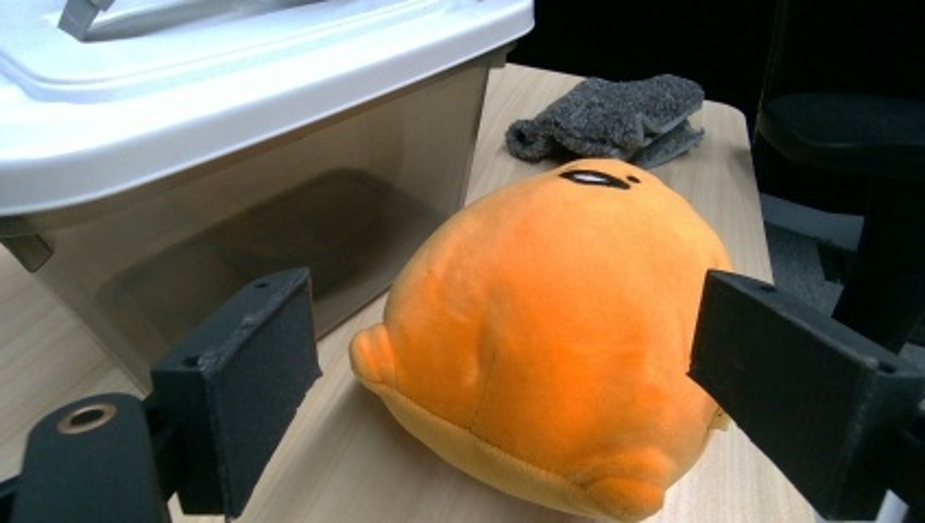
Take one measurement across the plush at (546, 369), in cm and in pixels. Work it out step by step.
Real size ≈ 12.3 cm
Endpoints: (466, 472), (681, 198)
Size in pixels = √((681 − 466)² + (472 − 198)²) = 348 px
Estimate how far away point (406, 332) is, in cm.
15.8
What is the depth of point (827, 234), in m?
1.367
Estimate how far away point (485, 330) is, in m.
0.142
